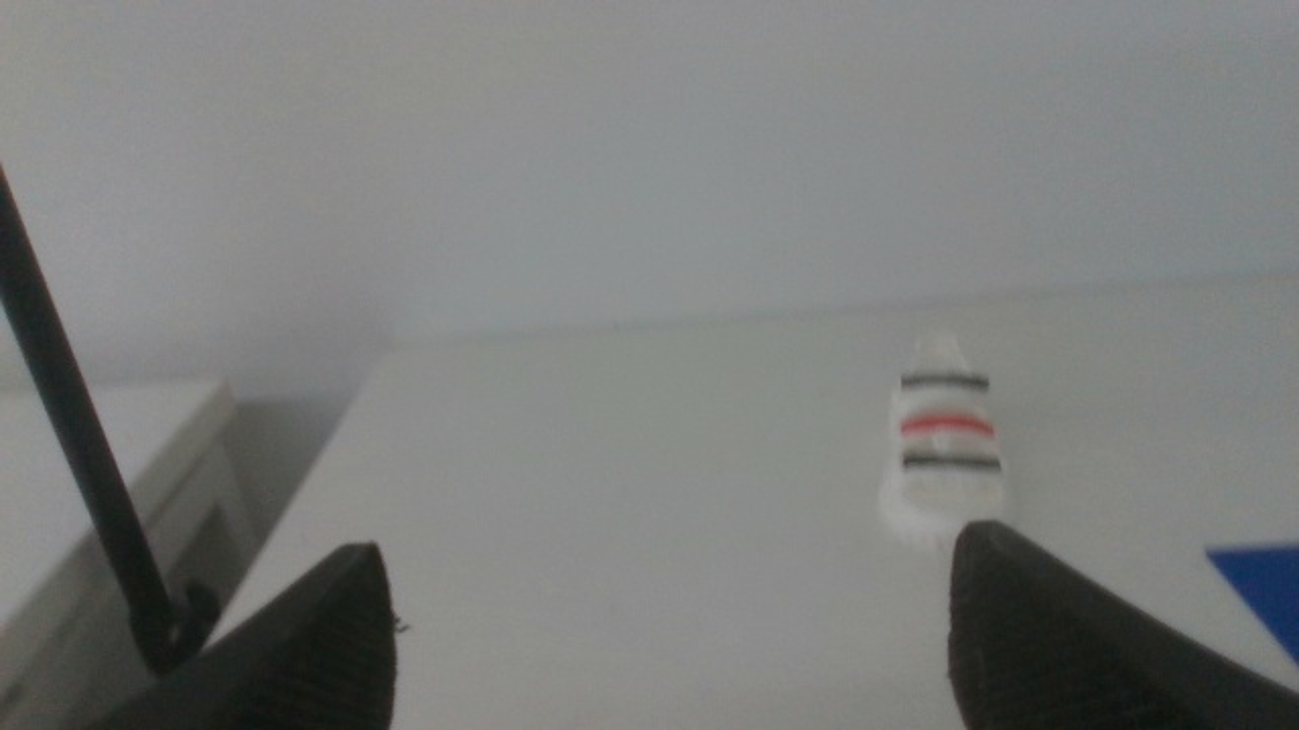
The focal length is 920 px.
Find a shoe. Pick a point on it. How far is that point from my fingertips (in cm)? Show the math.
Where the fingertips would meet: pixel (688, 590), depth ≈ 11.9 cm
Shoe: pixel (944, 436), depth ≈ 40.7 cm
Ahead = object depth - fingertip depth = 40.7 - 11.9 = 28.8 cm
Right of the fingertips ≈ 12.2 cm
Down from the fingertips ≈ 0.1 cm
Distance = sqrt(ahead^2 + right^2 + down^2) = sqrt(28.8^2 + 12.2^2 + 0.1^2) = 31.3 cm
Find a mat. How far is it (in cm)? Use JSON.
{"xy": [1263, 578], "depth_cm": 35.5}
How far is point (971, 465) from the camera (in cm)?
39.9
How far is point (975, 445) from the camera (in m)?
0.404
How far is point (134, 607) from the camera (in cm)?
47.5
